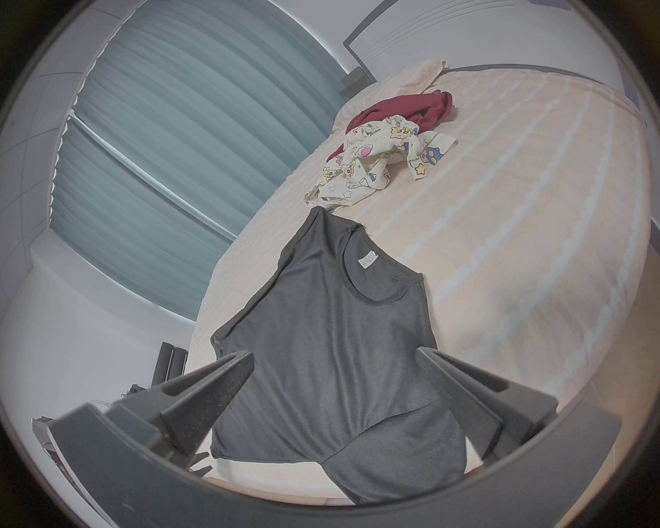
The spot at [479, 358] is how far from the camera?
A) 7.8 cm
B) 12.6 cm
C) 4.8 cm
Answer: B
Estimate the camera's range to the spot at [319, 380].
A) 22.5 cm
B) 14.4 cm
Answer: A
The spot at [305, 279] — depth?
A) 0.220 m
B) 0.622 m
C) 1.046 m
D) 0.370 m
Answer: D
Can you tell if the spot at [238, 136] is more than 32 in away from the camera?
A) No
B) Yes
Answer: B
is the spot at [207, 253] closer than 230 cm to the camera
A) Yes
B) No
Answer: A
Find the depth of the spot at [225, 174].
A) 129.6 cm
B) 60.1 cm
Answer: A
